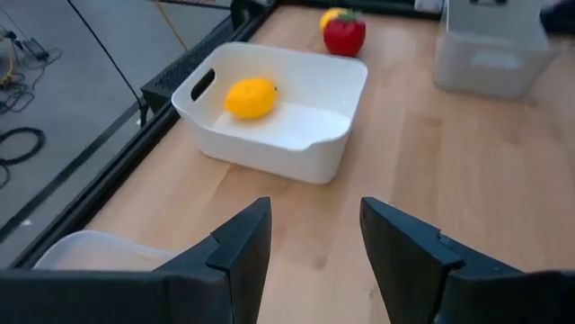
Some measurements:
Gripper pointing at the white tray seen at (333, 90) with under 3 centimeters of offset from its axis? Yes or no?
No
